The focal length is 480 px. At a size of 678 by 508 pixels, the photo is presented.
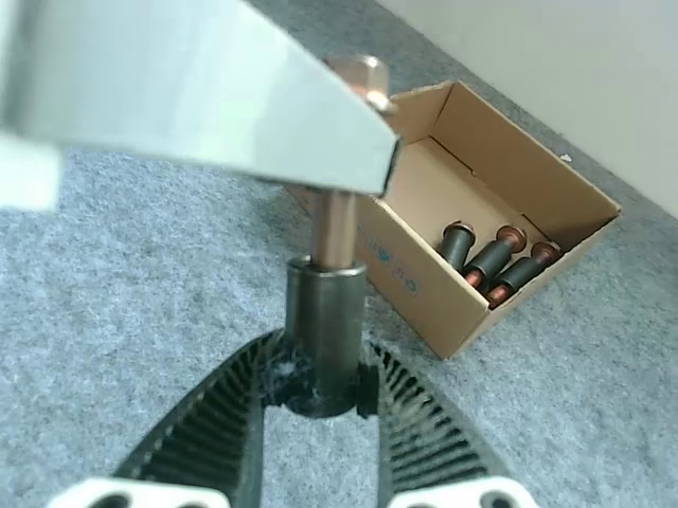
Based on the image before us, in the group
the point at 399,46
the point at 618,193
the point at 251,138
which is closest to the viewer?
the point at 251,138

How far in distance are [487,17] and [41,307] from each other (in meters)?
0.454

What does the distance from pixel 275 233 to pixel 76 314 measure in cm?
11.0

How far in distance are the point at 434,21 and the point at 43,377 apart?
1.594 ft

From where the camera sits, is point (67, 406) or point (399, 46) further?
point (399, 46)

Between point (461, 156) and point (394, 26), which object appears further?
point (394, 26)

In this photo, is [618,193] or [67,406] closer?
[67,406]

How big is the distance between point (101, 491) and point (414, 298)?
194mm

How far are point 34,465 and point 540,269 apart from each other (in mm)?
278

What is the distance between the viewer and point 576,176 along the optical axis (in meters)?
0.308

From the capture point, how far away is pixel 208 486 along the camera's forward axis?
7.5 centimetres

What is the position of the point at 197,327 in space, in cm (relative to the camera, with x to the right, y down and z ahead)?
(-7.4, 3.5, 23.1)

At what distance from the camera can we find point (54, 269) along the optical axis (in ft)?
0.759

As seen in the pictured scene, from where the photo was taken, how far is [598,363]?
0.284 metres

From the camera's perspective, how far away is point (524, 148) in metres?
0.327

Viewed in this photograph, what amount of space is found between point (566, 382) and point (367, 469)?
0.427 ft

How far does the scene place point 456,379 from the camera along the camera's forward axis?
251mm

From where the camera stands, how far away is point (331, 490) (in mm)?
200

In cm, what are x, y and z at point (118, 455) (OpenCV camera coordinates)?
(-9.1, 7.9, 18.8)

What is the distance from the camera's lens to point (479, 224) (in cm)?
33.6

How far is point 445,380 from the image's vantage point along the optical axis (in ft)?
0.818

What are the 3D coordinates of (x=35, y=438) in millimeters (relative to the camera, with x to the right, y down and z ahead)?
(-122, 71, 184)

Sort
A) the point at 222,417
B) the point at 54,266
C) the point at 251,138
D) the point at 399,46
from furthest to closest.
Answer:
the point at 399,46 > the point at 54,266 > the point at 222,417 > the point at 251,138
